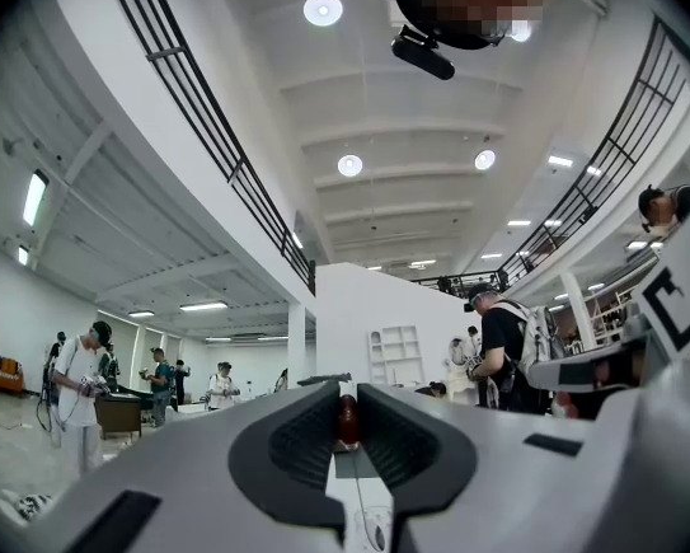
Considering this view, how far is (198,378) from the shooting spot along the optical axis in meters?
5.849

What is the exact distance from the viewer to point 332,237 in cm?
821.4

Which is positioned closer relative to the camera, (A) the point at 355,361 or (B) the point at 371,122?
(A) the point at 355,361

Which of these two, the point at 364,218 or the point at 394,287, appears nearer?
the point at 394,287

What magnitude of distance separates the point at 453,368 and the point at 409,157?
5952 mm

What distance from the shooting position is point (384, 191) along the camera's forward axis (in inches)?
254.14

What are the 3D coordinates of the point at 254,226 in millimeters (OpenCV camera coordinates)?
(-1145, -641, 2299)

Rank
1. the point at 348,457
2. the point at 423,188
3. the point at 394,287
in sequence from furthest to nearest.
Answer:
1. the point at 423,188
2. the point at 394,287
3. the point at 348,457

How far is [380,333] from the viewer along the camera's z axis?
3933 millimetres

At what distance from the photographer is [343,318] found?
4297 mm

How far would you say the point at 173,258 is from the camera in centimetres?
234.9

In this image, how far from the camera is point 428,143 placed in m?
4.864

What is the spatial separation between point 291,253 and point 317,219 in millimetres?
2388

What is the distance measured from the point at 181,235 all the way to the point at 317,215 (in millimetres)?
4480

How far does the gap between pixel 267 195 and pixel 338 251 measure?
20.323 ft

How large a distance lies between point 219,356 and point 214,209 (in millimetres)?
7343

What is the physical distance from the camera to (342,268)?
4.955m

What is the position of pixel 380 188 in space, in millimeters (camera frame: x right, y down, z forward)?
(1222, -3064, 6347)

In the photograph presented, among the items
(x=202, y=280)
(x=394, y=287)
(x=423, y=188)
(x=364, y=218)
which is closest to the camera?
(x=202, y=280)

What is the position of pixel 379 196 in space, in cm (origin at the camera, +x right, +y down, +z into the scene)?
(122.5, -290.6, 664.8)

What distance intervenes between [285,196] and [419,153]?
425.1 centimetres

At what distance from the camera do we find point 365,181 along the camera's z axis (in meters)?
6.059
